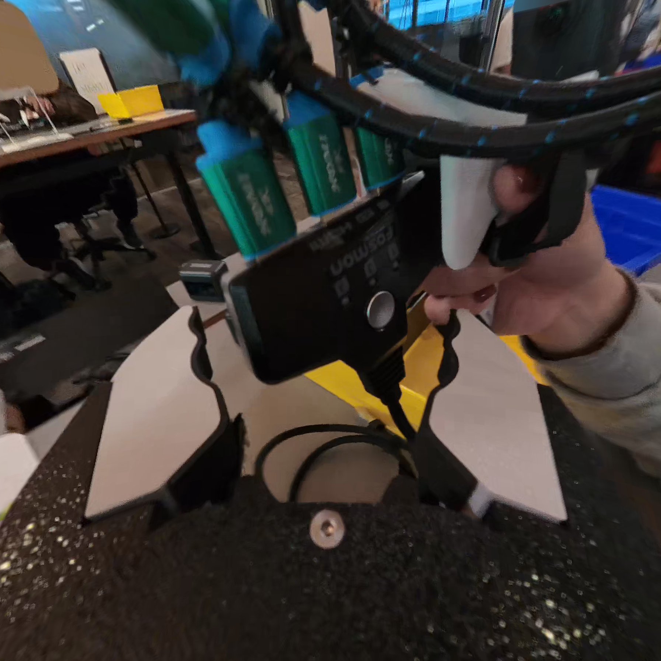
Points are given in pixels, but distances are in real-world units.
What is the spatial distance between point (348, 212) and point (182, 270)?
476 mm

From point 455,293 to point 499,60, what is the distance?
2.121 meters

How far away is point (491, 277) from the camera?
14.6 centimetres

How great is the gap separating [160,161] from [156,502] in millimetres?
4273

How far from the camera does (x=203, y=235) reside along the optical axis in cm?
198.7

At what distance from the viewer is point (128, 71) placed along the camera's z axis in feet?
8.876

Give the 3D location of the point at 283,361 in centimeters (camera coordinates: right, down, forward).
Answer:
(-1.5, 1.0, 9.4)

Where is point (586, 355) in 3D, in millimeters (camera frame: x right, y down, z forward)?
(164, 16, 195)

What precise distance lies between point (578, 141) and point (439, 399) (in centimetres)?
6.8

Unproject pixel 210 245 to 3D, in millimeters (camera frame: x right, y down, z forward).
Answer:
(-849, -593, 2037)

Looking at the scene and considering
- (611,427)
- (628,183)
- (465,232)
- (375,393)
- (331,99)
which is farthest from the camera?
(628,183)

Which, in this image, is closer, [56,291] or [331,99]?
[331,99]

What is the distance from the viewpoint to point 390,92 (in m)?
0.082

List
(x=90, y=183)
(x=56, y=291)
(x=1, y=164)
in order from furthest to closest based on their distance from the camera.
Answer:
(x=56, y=291) > (x=90, y=183) > (x=1, y=164)

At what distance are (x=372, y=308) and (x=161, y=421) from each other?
75 mm

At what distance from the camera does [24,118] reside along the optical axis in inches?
44.10

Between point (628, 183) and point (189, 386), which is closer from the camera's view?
point (189, 386)

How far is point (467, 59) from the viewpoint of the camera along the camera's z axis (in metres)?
1.629

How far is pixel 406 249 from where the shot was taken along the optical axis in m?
0.117

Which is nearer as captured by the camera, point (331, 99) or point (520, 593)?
point (520, 593)

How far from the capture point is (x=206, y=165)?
71 mm

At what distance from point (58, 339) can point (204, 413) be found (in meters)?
0.522

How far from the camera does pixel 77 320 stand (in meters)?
0.445
